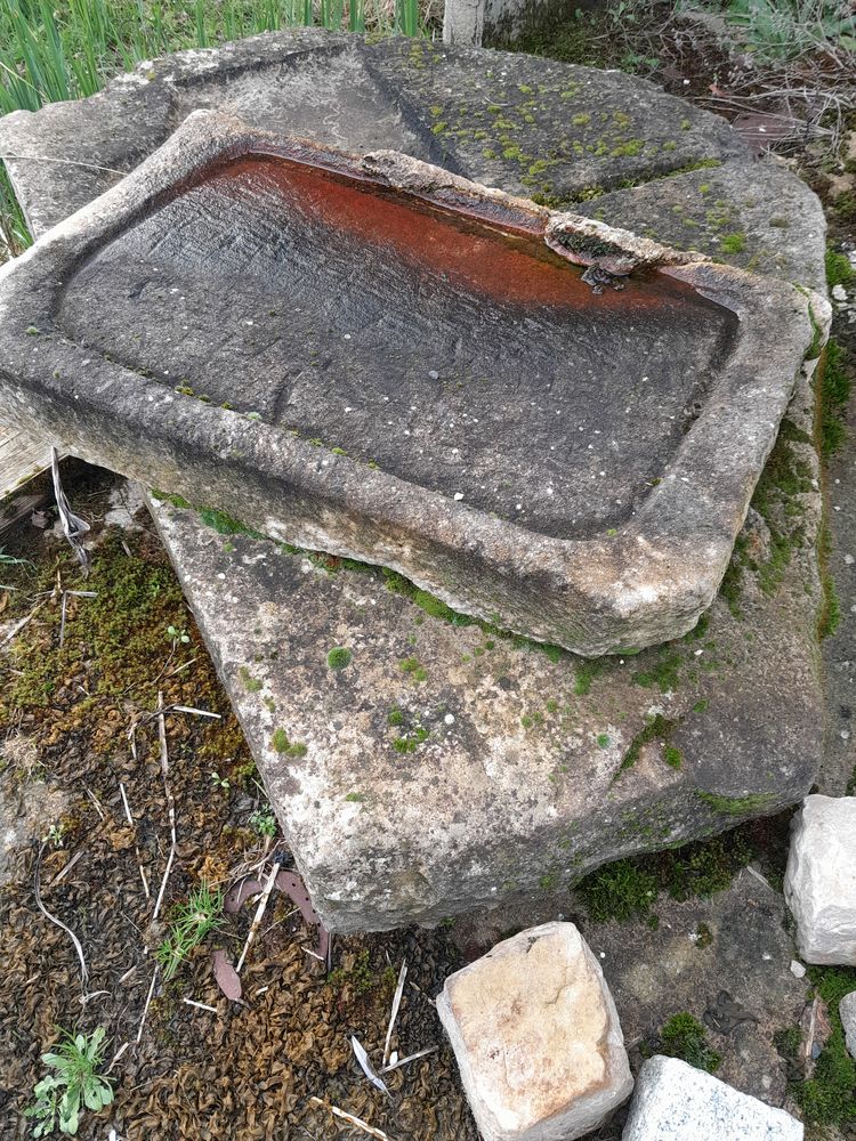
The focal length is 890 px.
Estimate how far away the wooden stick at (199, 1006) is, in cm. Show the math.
Edges: (181, 1000), (217, 1011)
Actual size ≈ 4.5 cm
Size in the image = √((217 - 181)² + (1011 - 1000)²) = 38 px
Depth = focal length · actual size / size in the image = 890 · 4.5 / 38 = 105.4 cm
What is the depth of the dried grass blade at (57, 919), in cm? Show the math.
Edges: (35, 863), (85, 990)
Actual size ≈ 17.4 cm
Size in the image = √((85 - 35)² + (990 - 863)²) = 136 px
Depth = focal length · actual size / size in the image = 890 · 17.4 / 136 = 113.9 cm
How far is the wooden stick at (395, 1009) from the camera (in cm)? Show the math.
Edges: (402, 961), (386, 1072)
Actual size ≈ 13.6 cm
Size in the image = √((402 - 386)² + (1072 - 961)²) = 112 px
Depth = focal length · actual size / size in the image = 890 · 13.6 / 112 = 108.1 cm
